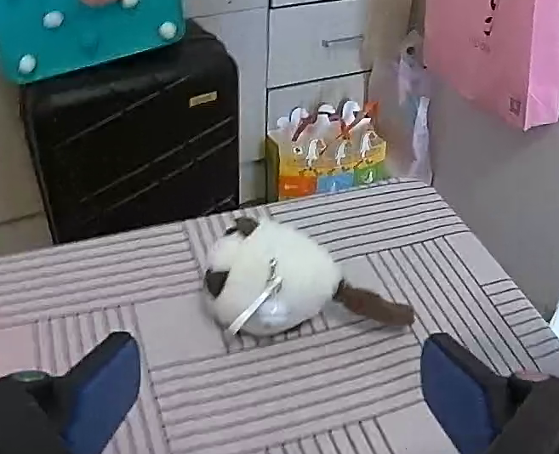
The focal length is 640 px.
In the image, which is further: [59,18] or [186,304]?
[59,18]

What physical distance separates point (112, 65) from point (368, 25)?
614 millimetres

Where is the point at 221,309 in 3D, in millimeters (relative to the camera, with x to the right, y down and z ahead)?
(-36, 52, 395)

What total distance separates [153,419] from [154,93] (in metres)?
0.69

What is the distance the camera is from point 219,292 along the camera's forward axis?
15.64 inches

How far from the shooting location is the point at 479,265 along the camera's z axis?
49.5 centimetres

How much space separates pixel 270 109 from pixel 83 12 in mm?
569

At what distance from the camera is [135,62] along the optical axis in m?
0.97

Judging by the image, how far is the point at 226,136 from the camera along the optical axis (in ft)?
3.56

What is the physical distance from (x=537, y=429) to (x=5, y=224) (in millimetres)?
1336

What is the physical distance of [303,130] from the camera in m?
1.40

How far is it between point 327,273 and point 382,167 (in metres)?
1.05

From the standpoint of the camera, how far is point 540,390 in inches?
3.94

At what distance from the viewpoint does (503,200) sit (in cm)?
119.5

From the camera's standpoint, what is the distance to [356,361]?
42.0 centimetres

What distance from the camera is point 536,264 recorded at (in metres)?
1.13

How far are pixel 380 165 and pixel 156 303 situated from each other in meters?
1.04

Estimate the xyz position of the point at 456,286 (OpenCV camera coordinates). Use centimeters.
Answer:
(13.6, 4.7, 47.6)

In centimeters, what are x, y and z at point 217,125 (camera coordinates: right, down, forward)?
(-10.5, -17.2, 106.2)

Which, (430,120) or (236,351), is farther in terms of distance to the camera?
(430,120)

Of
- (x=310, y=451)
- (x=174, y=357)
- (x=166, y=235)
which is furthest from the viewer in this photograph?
(x=166, y=235)

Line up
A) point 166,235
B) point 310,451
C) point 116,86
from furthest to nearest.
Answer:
point 116,86, point 166,235, point 310,451

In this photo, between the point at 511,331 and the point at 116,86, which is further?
the point at 116,86
